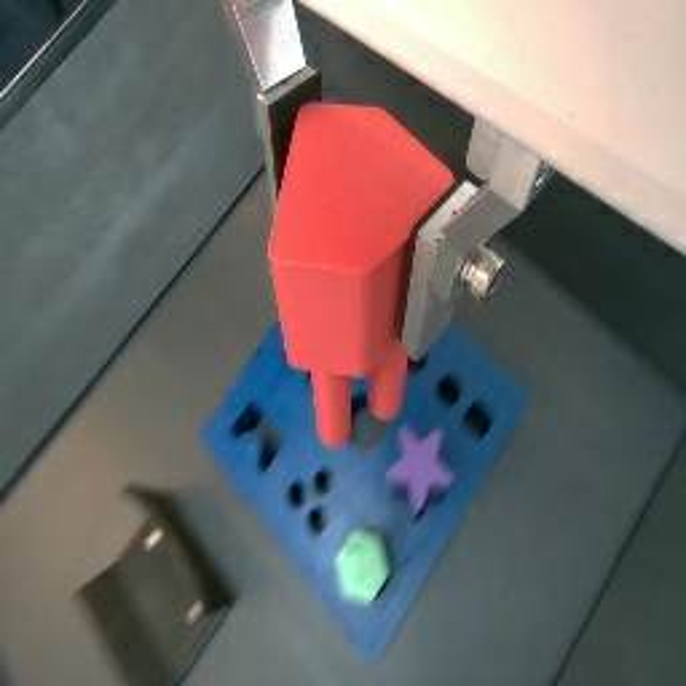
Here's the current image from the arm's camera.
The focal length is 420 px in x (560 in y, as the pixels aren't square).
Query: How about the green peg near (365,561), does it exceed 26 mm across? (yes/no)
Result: Yes
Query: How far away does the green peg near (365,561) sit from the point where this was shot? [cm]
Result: Approx. 32.5 cm
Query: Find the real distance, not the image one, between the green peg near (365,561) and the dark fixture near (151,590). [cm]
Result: Approx. 25.5 cm
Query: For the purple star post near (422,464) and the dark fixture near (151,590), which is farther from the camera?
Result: The dark fixture
